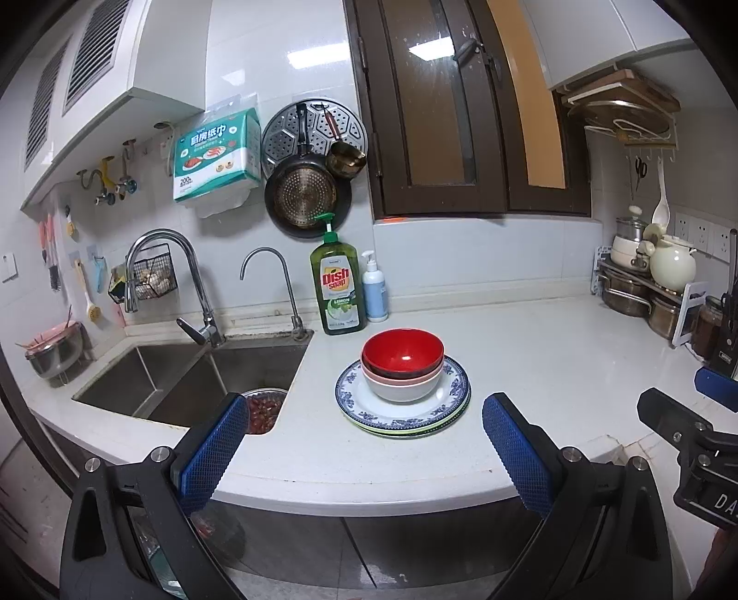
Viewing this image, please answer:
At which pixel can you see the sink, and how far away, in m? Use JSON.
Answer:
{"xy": [194, 369], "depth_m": 0.631}

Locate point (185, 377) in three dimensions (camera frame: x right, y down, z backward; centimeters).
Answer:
(-44.7, 16.1, -58.6)

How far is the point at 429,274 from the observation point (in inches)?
28.50

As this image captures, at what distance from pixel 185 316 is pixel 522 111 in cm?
123.5

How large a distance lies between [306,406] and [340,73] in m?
0.758

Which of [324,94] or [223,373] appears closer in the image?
[324,94]

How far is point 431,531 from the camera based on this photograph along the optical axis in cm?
29.8

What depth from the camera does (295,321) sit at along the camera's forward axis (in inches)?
26.79

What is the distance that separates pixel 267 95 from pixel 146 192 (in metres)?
0.485

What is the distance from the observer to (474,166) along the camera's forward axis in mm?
590

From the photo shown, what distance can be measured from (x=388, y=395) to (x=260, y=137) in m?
0.669

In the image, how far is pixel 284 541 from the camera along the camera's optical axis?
33.6 cm

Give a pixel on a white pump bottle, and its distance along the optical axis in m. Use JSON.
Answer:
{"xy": [375, 289], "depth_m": 0.671}

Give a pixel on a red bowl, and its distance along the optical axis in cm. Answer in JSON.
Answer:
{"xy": [402, 352], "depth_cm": 43.8}

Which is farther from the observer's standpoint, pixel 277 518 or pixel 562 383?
pixel 562 383

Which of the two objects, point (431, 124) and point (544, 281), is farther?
point (544, 281)

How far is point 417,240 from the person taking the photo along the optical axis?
0.690 meters

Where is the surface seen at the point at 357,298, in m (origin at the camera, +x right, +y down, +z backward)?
(-0.019, -0.033, -0.650)

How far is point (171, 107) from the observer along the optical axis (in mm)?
447

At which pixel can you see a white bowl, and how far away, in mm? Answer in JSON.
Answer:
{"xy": [400, 390], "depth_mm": 369}

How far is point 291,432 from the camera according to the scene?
384 millimetres

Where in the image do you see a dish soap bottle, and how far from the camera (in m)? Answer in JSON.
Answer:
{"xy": [339, 289], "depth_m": 0.624}
